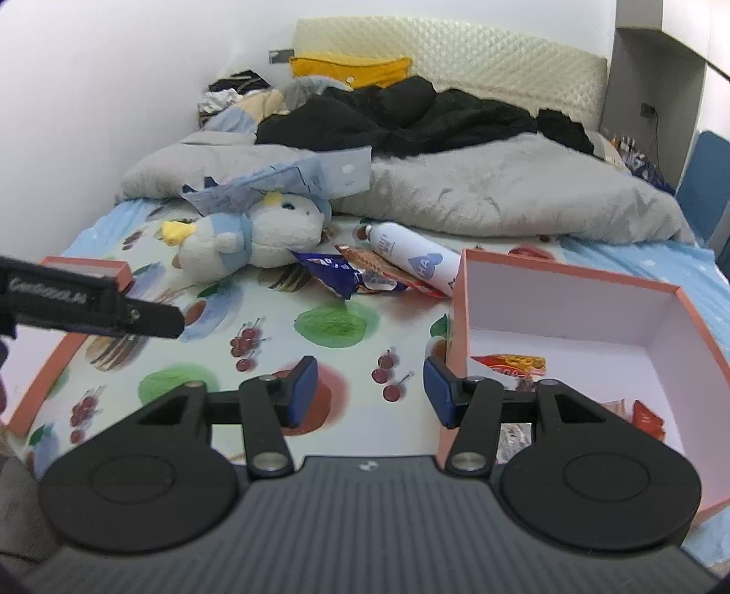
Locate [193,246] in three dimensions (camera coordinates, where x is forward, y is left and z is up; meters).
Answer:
(0.427, 0.248, 0.050)

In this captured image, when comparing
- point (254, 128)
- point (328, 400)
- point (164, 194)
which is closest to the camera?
point (328, 400)

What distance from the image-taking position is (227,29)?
152.1cm

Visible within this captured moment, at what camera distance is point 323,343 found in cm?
40.8

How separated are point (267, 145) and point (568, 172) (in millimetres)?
720

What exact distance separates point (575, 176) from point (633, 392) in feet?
1.669

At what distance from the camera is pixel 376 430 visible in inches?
12.50

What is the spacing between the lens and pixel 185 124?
149.1 cm

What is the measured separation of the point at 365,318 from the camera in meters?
0.444

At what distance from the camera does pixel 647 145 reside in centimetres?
142.6

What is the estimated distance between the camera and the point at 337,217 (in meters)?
0.651

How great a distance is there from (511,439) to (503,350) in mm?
197

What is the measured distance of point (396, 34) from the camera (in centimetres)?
146.8

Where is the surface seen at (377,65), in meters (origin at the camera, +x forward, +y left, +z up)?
(1.495, -0.033, 1.122)

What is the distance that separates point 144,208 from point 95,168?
0.666 m

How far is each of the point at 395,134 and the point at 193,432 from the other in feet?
2.412

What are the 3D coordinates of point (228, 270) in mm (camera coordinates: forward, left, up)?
(462, 207, 18)

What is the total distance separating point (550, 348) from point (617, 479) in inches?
16.20

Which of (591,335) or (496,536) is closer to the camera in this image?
(496,536)

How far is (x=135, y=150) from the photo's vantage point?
3.851 feet

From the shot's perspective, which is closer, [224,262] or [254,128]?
[224,262]

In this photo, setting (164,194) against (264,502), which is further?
(164,194)

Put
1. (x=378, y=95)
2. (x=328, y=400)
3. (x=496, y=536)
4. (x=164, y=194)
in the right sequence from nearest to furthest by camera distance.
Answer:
(x=496, y=536) < (x=328, y=400) < (x=164, y=194) < (x=378, y=95)
